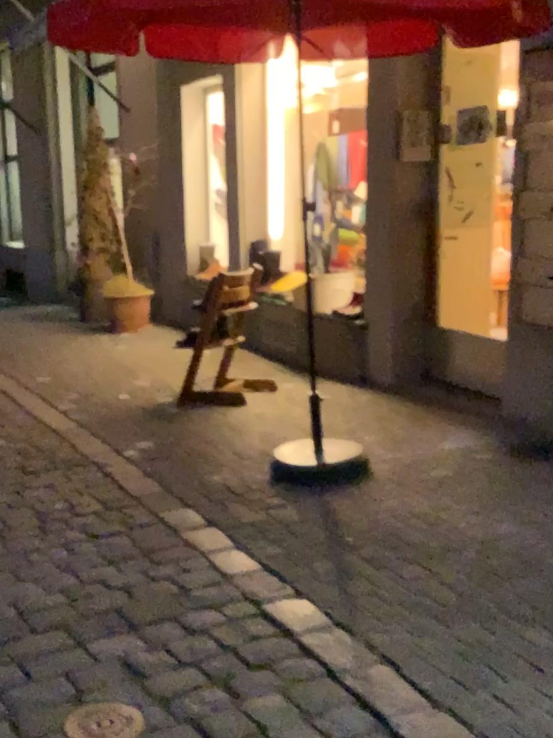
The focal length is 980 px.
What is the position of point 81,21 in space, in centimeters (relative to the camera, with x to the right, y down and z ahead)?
(-73, -129, 366)

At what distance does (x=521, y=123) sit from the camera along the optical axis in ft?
14.8

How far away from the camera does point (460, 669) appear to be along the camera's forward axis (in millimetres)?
2560

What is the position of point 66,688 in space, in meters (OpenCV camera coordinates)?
(-0.54, 0.82, 2.52)

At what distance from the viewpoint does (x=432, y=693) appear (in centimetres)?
246

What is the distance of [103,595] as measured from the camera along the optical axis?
3095 millimetres

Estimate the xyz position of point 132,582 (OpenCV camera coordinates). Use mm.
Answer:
(-472, 695, 3201)

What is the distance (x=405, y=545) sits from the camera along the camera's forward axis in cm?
338

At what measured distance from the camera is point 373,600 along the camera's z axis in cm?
299

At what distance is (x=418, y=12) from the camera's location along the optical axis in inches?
128

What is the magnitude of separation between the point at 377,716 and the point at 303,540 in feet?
3.77

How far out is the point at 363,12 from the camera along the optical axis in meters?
3.19

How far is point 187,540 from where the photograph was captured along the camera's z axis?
11.7ft
